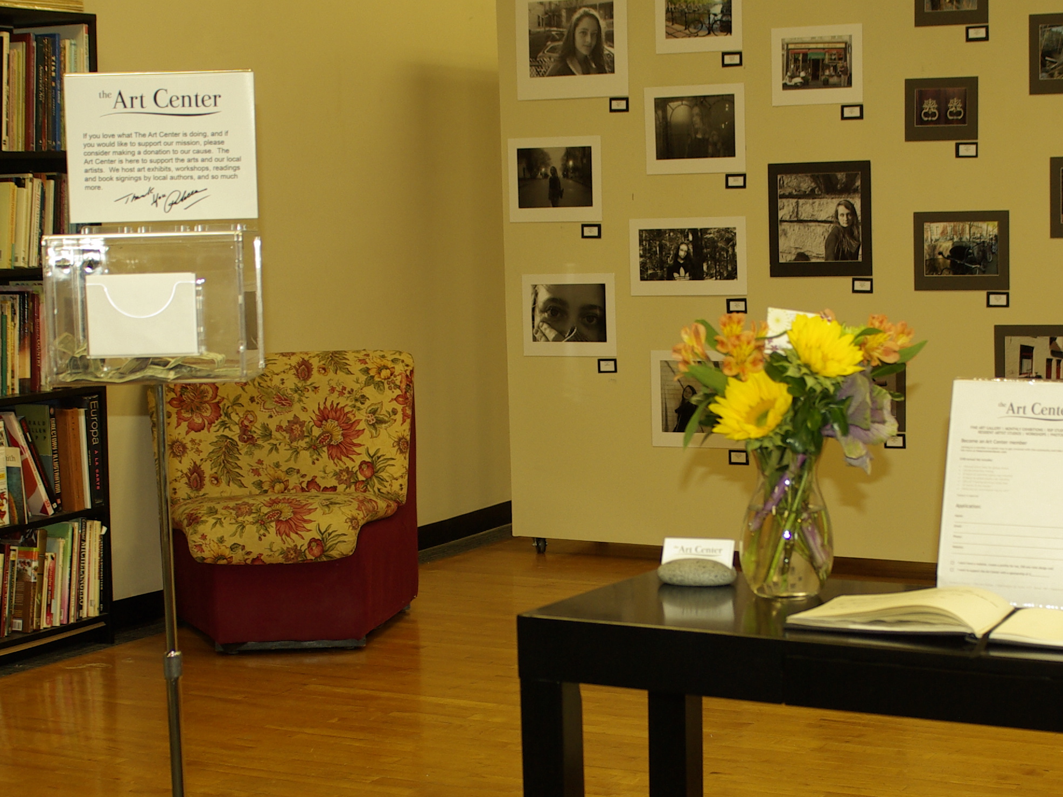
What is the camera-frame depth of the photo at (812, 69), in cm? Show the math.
Opposite edges: (771, 63), (861, 63)
Actual size across the line of sight ≈ 30.5 cm
Size in pixels = 861 - 771 = 90 px
Focal length ≈ 2080 px
Distance = focal length · actual size / size in pixels = 2080 · 30.5 / 90 = 704.9 cm
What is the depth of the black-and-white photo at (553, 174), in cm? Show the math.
Opposite edges: (505, 178), (600, 178)
Actual size across the line of sight ≈ 33.8 cm
Size in pixels = 600 - 505 = 95 px
Distance = focal length · actual size / size in pixels = 2080 · 33.8 / 95 = 740.0 cm
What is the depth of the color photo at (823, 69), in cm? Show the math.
Opposite edges: (771, 63), (861, 63)
Actual size across the line of sight ≈ 30.5 cm
Size in pixels = 861 - 771 = 90 px
Distance = focal length · actual size / size in pixels = 2080 · 30.5 / 90 = 704.9 cm
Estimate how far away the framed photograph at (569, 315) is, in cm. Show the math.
Opposite edges: (524, 315), (616, 315)
Actual size across the line of sight ≈ 33.8 cm
Size in pixels = 616 - 524 = 92 px
Distance = focal length · actual size / size in pixels = 2080 · 33.8 / 92 = 764.2 cm
